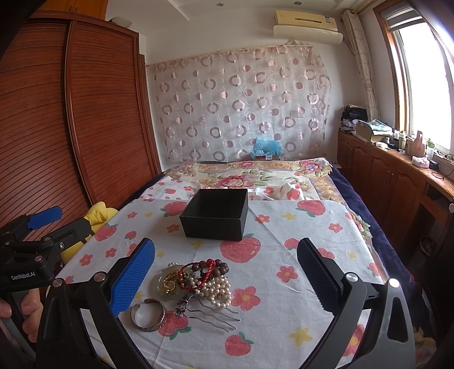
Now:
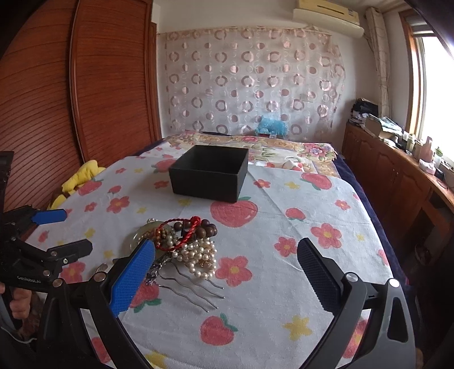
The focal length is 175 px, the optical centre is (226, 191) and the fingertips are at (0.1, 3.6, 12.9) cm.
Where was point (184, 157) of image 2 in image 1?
[191, 203]
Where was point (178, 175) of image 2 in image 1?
[189, 222]
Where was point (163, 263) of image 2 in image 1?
[188, 299]
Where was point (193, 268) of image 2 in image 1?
[214, 300]
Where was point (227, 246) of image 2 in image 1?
[238, 279]
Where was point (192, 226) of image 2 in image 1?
[208, 268]
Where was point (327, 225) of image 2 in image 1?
[321, 249]
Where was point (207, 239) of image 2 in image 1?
[222, 277]
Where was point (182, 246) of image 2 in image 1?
[202, 285]
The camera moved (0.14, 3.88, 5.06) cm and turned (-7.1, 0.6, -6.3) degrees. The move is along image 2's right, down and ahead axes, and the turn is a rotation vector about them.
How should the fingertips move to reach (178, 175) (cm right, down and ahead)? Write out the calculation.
In image 1: (189, 222)
Lens distortion: small
With the camera's turn undone = (189, 222) rotated by (7.1, -0.6, 6.3) degrees = (186, 196)
Shift in y = 196 - 175 = 21 px
Pixels from centre = 196 - 191 = 5 px
Depth = (focal length * move down - pixels from centre * move ahead) / shift = (175 * 3.88 - 5 * 5.06) / 21 = (679 - 25.3) / 21 = 653.7 / 21 = 31.1 cm
Right of the camera ≈ -8.7 cm
Down from the camera ≈ -2.9 cm
From the fingertips = (right, down, depth) - fingertips = (-8.7, -2.9, 31.1) - (0.1, 3.6, 12.9) = (-8.8, -6.5, 18.2) cm
Between the fingers? no
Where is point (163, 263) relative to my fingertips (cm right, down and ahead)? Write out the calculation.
In image 1: (188, 299)
Lens distortion: too large to triangulate
Depth by eye ≈ 18.6 cm
Right of the camera ≈ -7.5 cm
Down from the camera ≈ 8.5 cm
From the fingertips = (right, down, depth) - fingertips = (-7.5, 8.5, 18.6) - (0.1, 3.6, 12.9) = (-7.6, 4.9, 5.7) cm
Between the fingers? no
